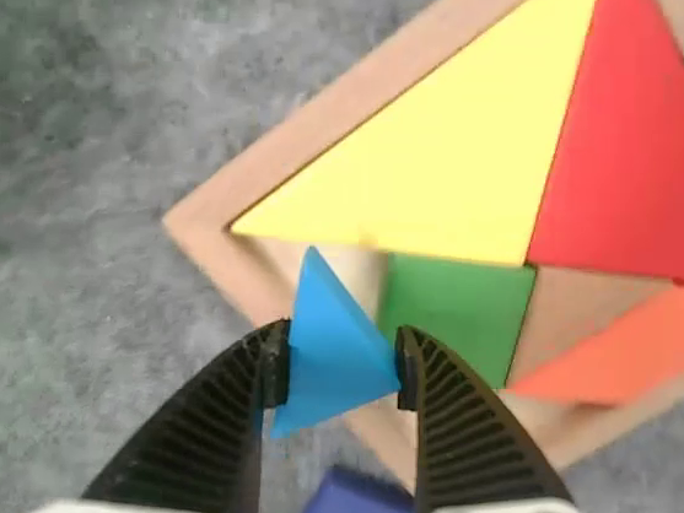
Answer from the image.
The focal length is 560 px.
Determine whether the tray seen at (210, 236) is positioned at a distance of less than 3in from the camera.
no

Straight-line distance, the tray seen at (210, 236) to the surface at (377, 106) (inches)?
1.9

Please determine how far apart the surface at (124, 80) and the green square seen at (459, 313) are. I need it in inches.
3.7

